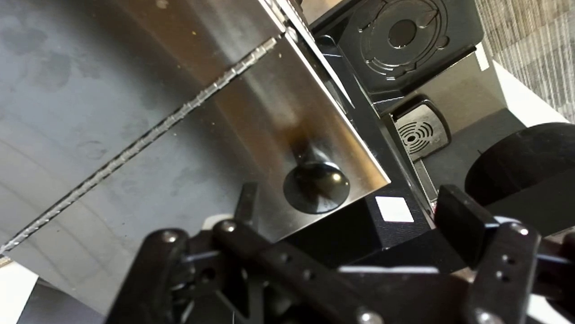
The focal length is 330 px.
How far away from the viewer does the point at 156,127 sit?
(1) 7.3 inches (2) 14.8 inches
1
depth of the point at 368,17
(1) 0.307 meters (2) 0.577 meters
2
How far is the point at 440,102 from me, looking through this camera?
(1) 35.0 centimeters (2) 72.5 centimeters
2
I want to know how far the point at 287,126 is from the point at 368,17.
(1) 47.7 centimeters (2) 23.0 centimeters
1
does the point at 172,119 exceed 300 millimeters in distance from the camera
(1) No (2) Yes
1
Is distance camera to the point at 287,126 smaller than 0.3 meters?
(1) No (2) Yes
2
